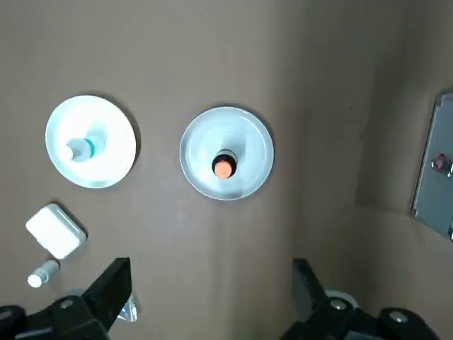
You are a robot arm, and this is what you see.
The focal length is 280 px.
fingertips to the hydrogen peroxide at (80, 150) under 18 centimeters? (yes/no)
No.
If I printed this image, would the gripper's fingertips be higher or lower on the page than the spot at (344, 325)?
Higher.
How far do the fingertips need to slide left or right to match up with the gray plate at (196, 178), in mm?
Left: 62 millimeters.
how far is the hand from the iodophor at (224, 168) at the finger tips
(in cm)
30.9 centimeters.
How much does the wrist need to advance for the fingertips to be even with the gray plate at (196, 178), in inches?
15.9 inches.
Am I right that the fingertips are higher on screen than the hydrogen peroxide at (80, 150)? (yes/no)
No.
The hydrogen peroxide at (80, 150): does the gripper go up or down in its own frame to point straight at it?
Up.
